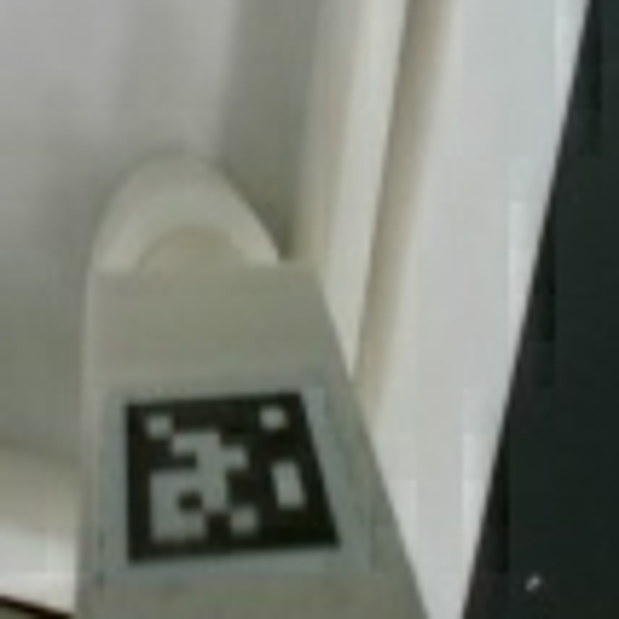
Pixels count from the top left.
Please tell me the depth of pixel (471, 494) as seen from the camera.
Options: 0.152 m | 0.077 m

0.152 m

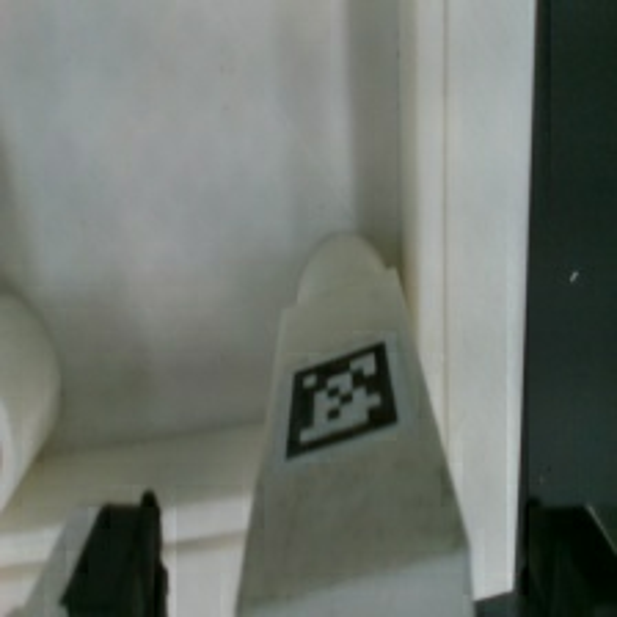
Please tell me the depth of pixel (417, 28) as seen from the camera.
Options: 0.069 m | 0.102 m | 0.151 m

0.102 m

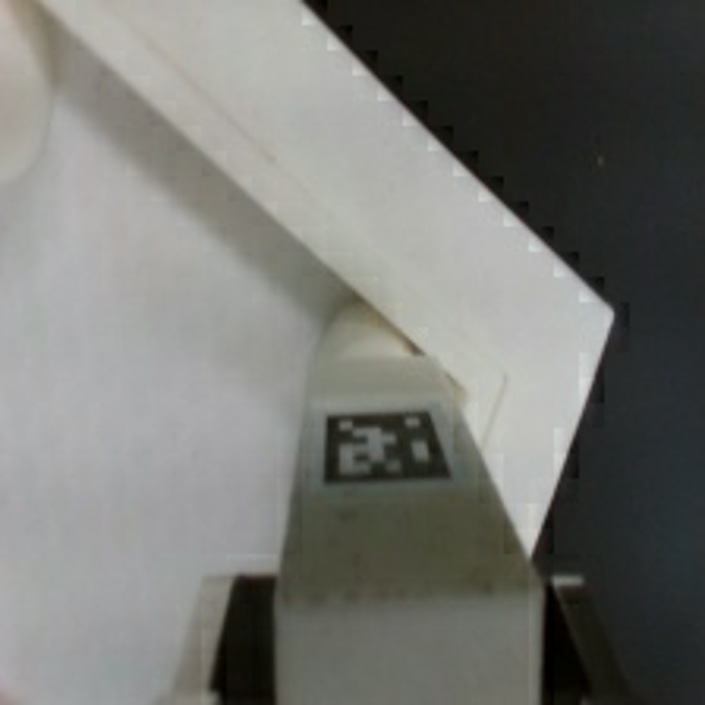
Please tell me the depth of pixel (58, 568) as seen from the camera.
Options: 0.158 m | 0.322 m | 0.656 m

0.158 m

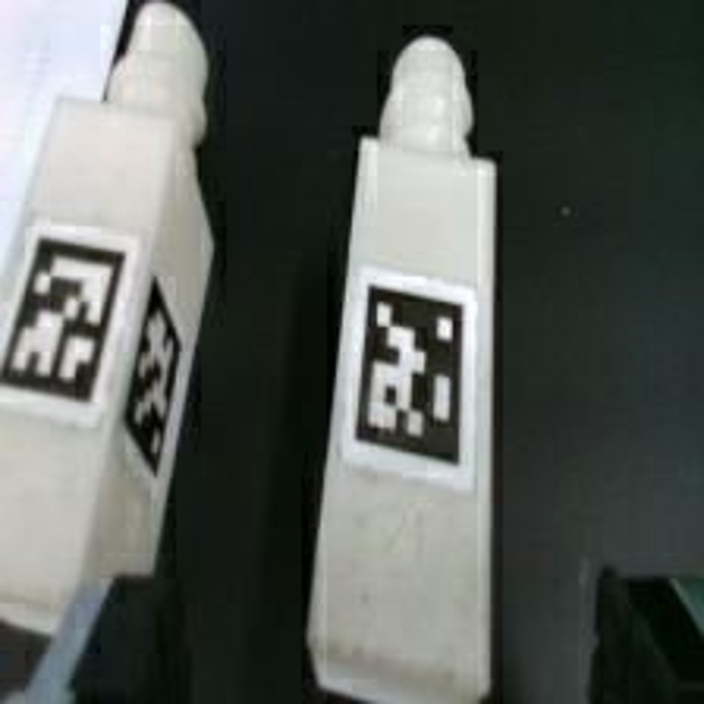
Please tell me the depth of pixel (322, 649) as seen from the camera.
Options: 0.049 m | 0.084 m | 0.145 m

0.084 m

